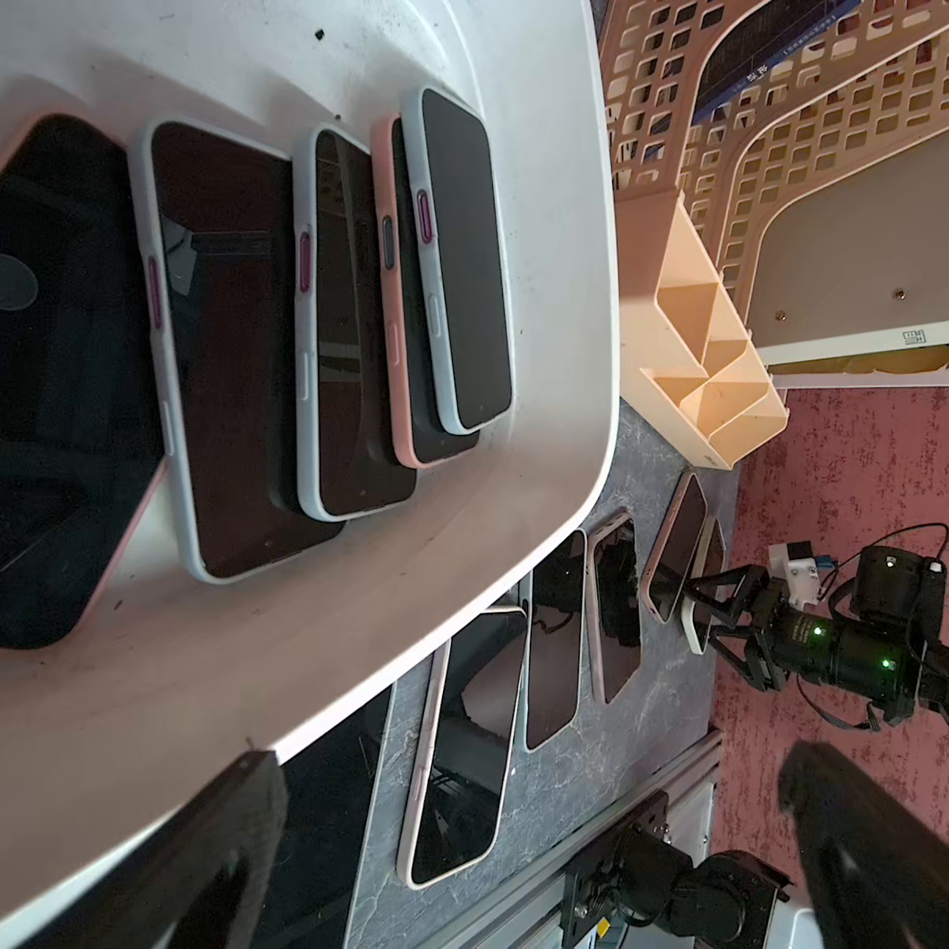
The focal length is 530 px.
The side offset from the fingertips to the white-rimmed phone near 345,472 works out to 3.3 inches left.
